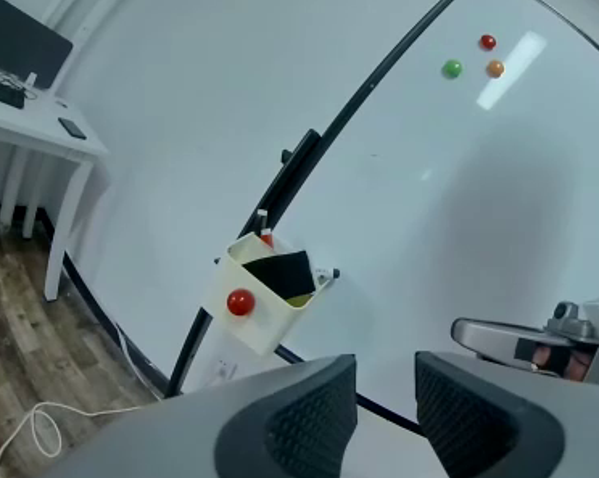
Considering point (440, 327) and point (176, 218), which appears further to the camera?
point (176, 218)

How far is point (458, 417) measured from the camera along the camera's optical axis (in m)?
0.063

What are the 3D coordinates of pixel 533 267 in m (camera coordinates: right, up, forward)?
(0.354, -0.048, 0.259)

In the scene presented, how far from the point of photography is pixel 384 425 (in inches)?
13.63

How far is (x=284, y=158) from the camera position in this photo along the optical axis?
1.270 ft

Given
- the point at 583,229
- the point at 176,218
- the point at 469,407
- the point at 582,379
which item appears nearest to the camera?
the point at 469,407

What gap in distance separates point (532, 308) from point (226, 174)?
0.560 metres

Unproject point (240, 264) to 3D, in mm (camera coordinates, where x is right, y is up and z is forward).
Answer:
(-73, -31, 312)

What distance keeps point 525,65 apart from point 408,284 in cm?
45.3

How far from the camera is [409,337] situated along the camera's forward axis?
33.1cm

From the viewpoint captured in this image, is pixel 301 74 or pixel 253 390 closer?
pixel 253 390

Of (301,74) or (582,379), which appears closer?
(582,379)

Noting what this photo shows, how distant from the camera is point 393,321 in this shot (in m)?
0.339

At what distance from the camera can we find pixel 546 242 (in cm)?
25.0

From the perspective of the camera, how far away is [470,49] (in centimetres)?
28.5

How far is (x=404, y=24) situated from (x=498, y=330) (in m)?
0.499

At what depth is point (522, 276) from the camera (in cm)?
26.6

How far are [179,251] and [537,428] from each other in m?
0.514

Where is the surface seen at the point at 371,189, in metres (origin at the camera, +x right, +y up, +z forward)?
(0.104, 0.076, 0.347)

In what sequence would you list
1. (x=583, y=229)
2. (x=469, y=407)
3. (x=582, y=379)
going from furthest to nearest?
(x=583, y=229), (x=582, y=379), (x=469, y=407)

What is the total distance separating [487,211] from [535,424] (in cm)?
34.7

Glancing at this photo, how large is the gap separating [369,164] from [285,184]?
0.133 meters

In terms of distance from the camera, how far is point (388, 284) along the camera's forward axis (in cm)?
34.0
